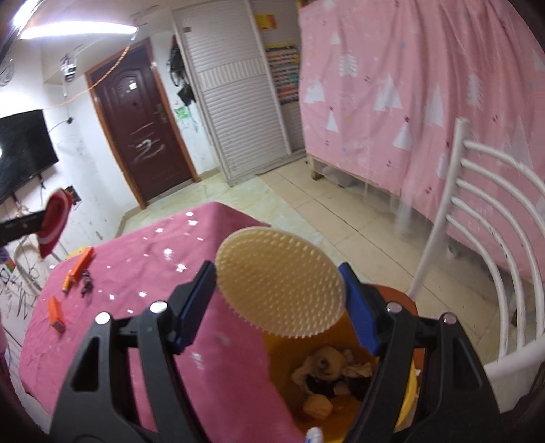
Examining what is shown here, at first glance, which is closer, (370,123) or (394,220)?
(370,123)

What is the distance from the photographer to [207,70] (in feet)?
4.814

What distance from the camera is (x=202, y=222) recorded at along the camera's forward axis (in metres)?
0.306

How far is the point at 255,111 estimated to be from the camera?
6.069ft

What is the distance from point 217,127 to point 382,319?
200.1 cm

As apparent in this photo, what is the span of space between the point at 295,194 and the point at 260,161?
2.161 feet

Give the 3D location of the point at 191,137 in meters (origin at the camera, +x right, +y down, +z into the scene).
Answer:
(-1.012, -0.932, 2.238)

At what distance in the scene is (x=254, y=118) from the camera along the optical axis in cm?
188.1

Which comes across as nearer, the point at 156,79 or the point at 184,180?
the point at 156,79

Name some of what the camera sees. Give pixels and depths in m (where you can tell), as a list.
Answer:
- white chair [483,245]
- yellow trash bin [282,358]: 0.316 m

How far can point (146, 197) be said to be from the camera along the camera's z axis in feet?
7.653

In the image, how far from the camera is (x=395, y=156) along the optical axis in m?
0.924

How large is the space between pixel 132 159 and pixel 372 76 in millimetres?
2564

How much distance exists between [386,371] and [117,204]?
2.946 m

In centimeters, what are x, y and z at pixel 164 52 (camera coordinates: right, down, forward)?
(-124.8, -181.1, 155.7)

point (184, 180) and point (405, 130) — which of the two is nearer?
point (405, 130)

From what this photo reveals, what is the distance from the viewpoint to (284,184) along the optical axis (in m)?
1.880

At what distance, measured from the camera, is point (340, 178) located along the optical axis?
1592 millimetres
